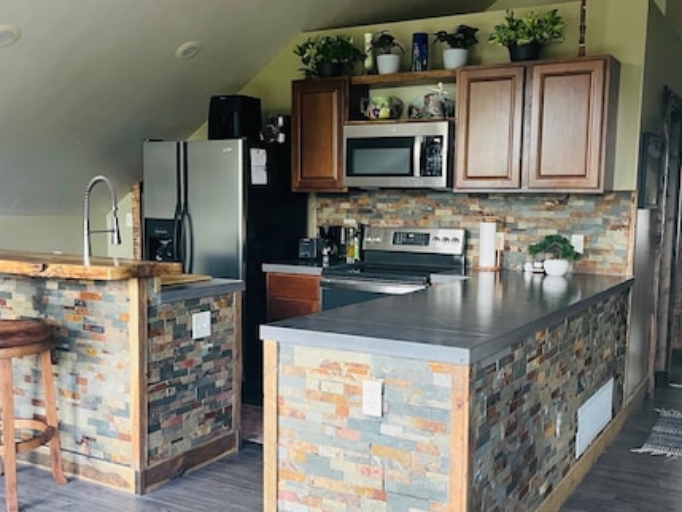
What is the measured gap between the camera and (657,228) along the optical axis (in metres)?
5.11

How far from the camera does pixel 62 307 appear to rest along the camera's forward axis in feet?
11.7

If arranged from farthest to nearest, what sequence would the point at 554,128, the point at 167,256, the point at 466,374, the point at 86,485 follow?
the point at 167,256, the point at 554,128, the point at 86,485, the point at 466,374

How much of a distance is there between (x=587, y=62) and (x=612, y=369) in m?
1.67

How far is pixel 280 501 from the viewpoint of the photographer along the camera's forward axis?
2.57 m

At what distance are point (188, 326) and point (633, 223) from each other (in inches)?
103

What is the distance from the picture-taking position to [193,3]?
4410 mm

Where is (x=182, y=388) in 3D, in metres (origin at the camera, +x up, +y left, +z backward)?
(-0.62, 0.75, -3.58)

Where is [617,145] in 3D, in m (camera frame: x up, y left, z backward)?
(0.63, -1.57, -4.37)

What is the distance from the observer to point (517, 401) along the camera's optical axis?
265 centimetres

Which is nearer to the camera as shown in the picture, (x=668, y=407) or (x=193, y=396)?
(x=193, y=396)

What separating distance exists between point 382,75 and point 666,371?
3152 mm

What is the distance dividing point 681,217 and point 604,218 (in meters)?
2.15

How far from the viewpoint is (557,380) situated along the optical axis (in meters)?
3.12

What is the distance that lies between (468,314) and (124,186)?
394cm

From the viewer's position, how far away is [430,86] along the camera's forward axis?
16.2ft

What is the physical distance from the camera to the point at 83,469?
351 cm

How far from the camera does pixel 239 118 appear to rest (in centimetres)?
514

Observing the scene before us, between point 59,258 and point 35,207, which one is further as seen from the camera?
point 35,207

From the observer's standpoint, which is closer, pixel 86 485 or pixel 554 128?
pixel 86 485

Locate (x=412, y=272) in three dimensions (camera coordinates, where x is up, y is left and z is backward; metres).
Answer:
(-0.11, -0.45, -4.78)

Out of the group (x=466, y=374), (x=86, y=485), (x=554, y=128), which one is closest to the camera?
(x=466, y=374)

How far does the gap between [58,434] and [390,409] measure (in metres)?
1.93
